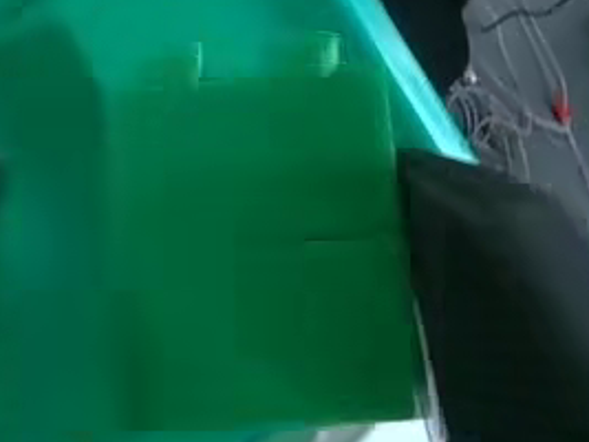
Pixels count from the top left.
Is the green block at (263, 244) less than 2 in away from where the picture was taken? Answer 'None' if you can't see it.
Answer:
Nope.
